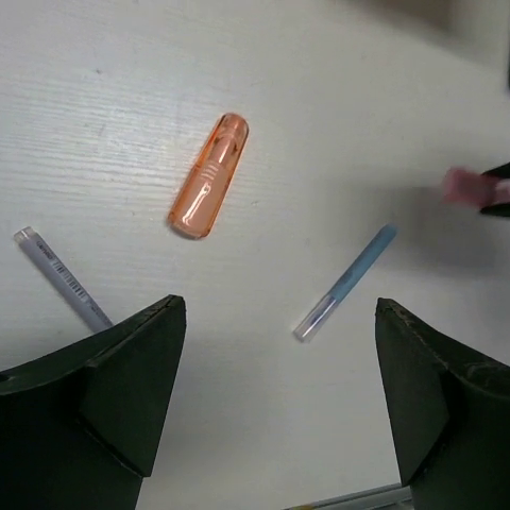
Suppose you tipped the photo onto its side so its top edge faced right. Which of the blue pen at pixel <312, 323> or the grey pen at pixel <29, 239> would sit nearer the right edge? Return JSON. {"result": "the grey pen"}
Reading the photo row by row from the bottom, which of the blue pen at pixel <312, 323> or the grey pen at pixel <29, 239> would you reach first? Return JSON. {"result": "the blue pen"}
If I want a cropped picture showing the blue pen at pixel <312, 323> without the grey pen at pixel <29, 239>, should I cut from the left or right side? Return JSON. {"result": "left"}
Suppose the picture is reflected across a vertical line. Would the blue pen at pixel <312, 323> then sit to the right or left of the grey pen at pixel <29, 239>? Return JSON. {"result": "left"}
